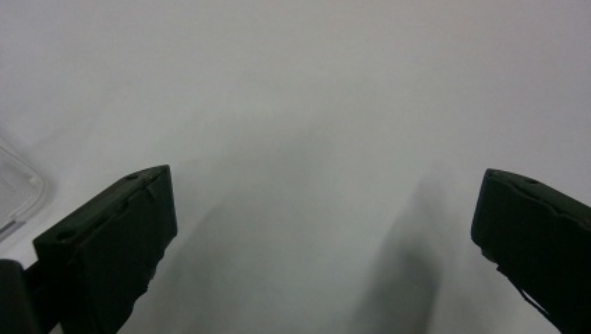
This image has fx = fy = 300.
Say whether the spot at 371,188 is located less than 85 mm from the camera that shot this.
no
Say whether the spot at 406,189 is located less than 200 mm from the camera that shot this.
yes
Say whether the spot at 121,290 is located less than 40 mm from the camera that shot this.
no
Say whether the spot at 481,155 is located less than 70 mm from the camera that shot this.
no
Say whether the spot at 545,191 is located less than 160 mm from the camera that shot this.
yes
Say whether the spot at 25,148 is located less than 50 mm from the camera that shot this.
no
